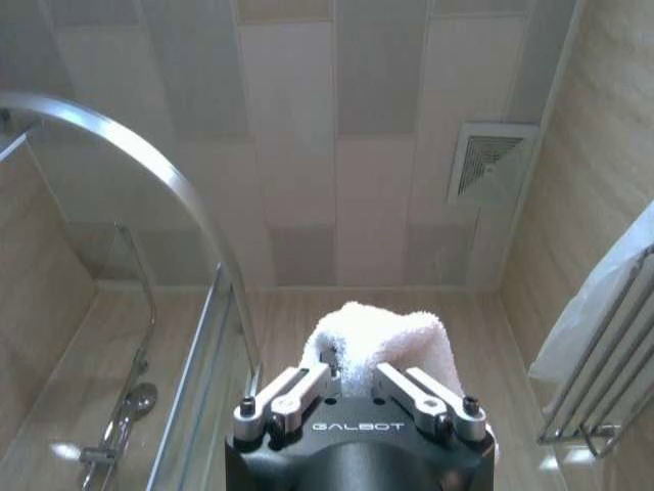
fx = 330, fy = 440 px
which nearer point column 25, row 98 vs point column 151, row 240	point column 25, row 98
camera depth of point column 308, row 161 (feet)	4.2
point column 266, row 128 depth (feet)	4.0
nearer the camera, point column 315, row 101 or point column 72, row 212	point column 315, row 101
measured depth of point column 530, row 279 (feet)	4.2
